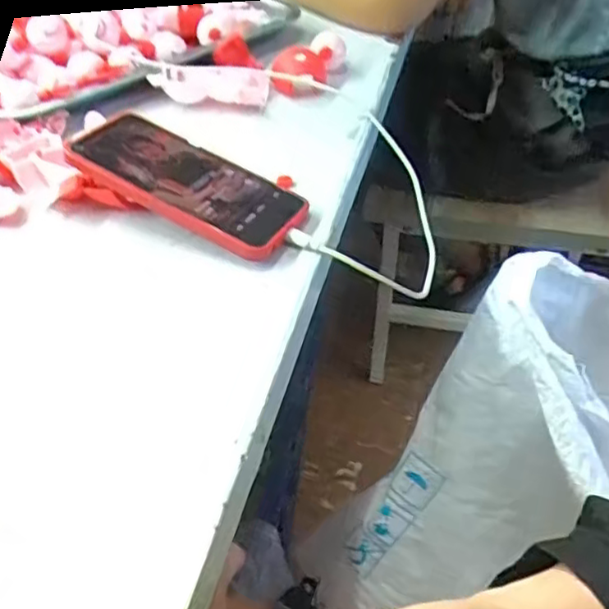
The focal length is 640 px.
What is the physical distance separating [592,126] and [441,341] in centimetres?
45.2

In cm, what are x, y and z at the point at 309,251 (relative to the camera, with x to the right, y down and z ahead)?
(0.4, -3.5, 43.1)

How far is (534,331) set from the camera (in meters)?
0.494

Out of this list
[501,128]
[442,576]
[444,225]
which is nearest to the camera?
[442,576]

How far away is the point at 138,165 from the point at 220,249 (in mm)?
87

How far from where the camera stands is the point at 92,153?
443 mm

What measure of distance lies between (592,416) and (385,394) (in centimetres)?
74.0

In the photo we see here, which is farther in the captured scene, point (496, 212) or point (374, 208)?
point (374, 208)

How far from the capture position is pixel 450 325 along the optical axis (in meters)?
1.106

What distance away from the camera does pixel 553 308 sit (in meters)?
0.636

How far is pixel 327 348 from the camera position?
1.247m

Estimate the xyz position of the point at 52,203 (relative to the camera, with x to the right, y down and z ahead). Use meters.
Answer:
(-0.186, -0.074, 0.473)

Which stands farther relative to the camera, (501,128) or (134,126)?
(501,128)

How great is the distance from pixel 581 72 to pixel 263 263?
0.550 m

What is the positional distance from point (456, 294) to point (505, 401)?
2.213 feet

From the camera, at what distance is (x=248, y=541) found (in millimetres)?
607

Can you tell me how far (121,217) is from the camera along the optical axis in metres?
0.458

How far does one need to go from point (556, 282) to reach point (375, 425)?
2.043ft

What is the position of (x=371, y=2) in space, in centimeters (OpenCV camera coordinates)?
(7.3, -32.8, 70.0)

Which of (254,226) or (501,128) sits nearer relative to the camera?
(254,226)

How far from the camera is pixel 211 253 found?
429 millimetres

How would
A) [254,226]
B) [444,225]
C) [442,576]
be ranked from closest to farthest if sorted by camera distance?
[254,226] → [442,576] → [444,225]

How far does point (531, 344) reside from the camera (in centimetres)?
50.4
